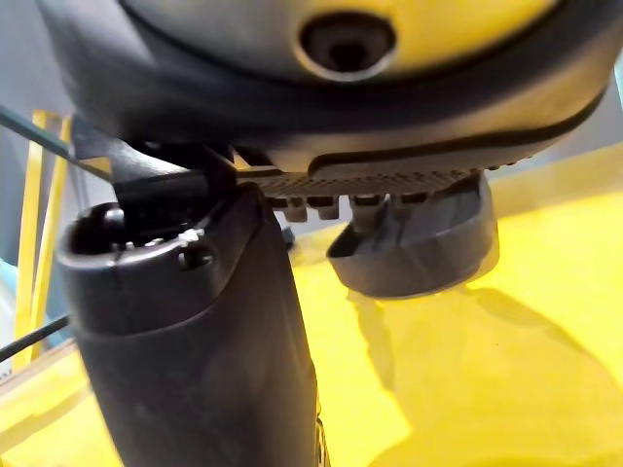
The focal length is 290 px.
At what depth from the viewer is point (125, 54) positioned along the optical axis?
4.6cm

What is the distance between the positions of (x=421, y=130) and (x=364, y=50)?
0.054 feet

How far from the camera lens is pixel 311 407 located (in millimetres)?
78

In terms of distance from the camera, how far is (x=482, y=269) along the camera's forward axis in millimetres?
193

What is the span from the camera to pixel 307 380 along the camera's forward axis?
7.6 centimetres

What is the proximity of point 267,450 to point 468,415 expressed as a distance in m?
0.091

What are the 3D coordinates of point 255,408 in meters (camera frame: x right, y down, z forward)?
(-0.011, 0.031, 0.055)

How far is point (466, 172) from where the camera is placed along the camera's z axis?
0.215 feet

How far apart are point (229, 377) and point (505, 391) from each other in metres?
0.115

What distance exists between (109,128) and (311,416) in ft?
0.260

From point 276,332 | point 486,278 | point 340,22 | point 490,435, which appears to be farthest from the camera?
point 486,278

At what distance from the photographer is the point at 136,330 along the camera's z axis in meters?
0.044

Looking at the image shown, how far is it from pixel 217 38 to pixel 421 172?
0.046m

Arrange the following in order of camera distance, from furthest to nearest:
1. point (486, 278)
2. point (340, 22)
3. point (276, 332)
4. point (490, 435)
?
point (486, 278)
point (490, 435)
point (276, 332)
point (340, 22)

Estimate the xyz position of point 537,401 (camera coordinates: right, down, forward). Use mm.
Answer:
(80, 58, 106)

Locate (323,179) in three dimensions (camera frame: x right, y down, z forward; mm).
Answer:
(2, -14, 69)

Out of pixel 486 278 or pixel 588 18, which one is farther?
pixel 486 278

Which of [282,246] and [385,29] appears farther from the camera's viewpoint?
[282,246]

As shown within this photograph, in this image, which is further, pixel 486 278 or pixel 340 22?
pixel 486 278

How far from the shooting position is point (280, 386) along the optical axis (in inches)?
2.43

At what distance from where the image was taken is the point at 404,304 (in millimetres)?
196

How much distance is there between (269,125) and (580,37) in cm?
4.9

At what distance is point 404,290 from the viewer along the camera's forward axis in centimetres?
20.7
